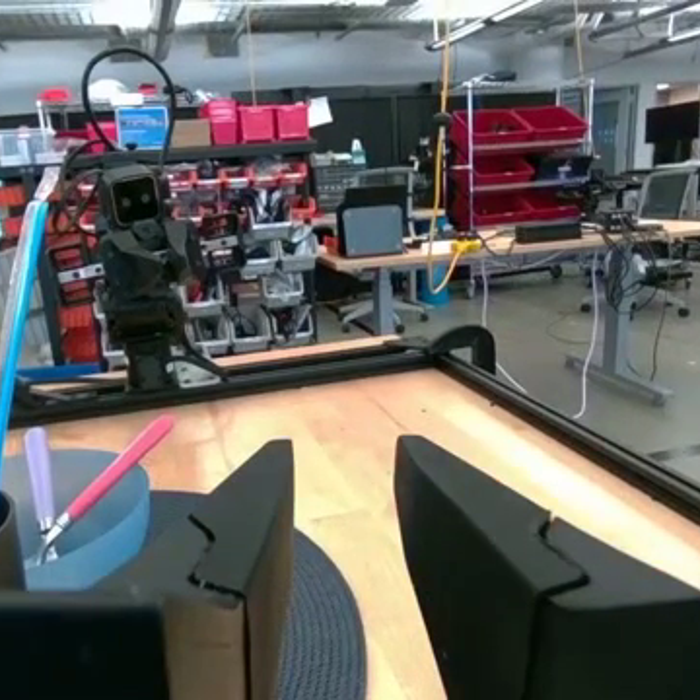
Input: What lateral offset separates the lilac handle at <34, 440> from the gripper's fingertips?
A. 20 cm to the right B. 20 cm to the left
Output: B.
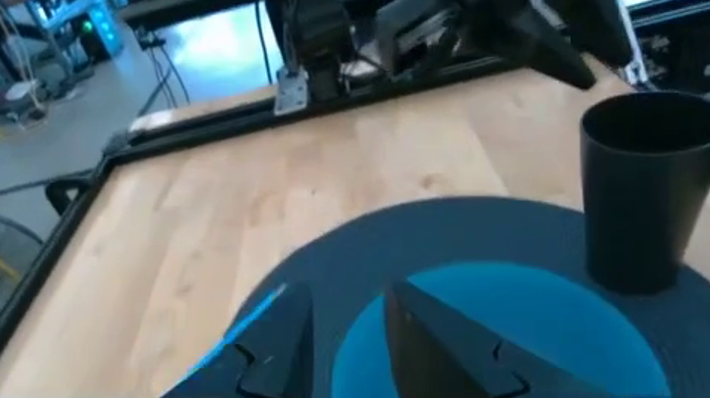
Input: What lateral offset separates the cup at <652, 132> from the gripper's fingertips?
A. 22 cm to the left B. 22 cm to the right
Output: B.
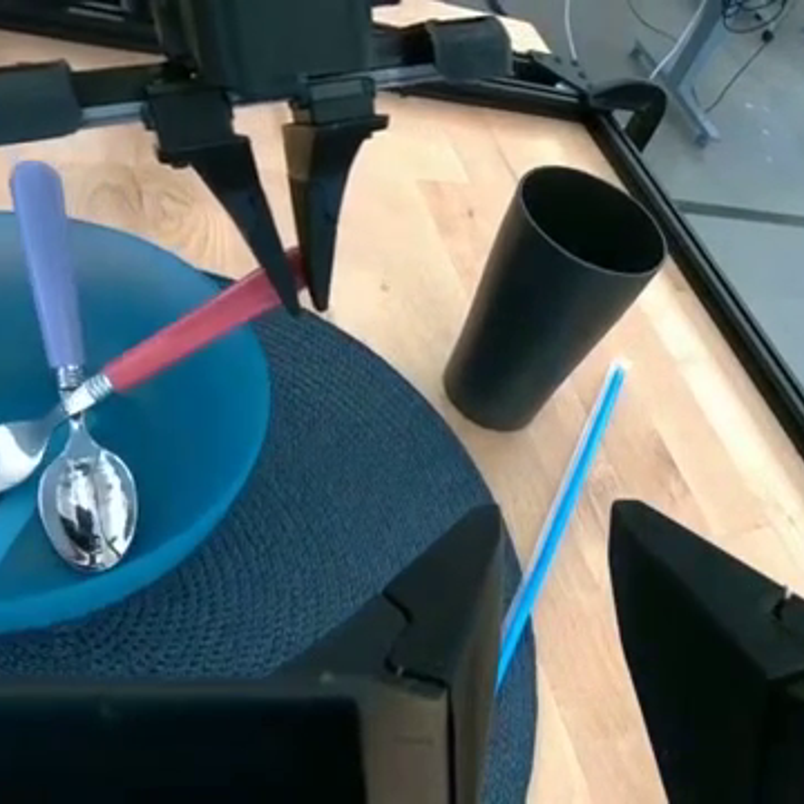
Input: What lateral offset separates the blue straw from the gripper's fingertips?
A. 3 cm to the right B. 3 cm to the left
Output: A.
